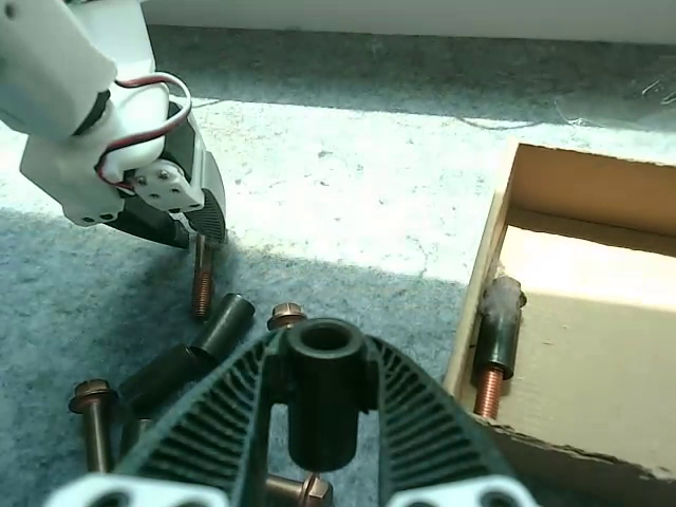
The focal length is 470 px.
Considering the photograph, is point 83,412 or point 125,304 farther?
point 125,304

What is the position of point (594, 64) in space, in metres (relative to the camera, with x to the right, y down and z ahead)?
(0.194, -0.151, 0.380)

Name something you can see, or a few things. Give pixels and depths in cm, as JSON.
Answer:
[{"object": "sleeve", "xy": [322, 399], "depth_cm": 11.4}]

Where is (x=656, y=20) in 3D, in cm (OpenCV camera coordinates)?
(24.6, -18.8, 38.0)

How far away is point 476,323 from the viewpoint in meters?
0.223

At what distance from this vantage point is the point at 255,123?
367mm

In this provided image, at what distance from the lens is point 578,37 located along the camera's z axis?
40.4 cm

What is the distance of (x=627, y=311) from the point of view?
23.9 cm

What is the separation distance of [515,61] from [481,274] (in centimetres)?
26.7

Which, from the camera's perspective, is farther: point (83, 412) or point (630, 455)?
point (83, 412)

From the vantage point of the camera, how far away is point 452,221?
287 mm

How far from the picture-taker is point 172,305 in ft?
0.865

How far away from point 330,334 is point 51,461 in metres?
0.175

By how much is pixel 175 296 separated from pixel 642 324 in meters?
0.243

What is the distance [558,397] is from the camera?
214 millimetres

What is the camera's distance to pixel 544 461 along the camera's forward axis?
6.73 inches

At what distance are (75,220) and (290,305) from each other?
0.107m

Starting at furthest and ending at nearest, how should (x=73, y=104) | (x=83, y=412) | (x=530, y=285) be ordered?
(x=530, y=285)
(x=83, y=412)
(x=73, y=104)
